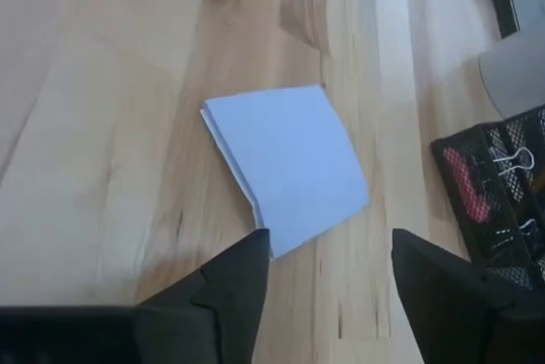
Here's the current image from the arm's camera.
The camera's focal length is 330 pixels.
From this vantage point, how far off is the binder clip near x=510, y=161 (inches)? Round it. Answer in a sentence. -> That's 10 inches.
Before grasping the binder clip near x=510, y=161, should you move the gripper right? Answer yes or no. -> yes
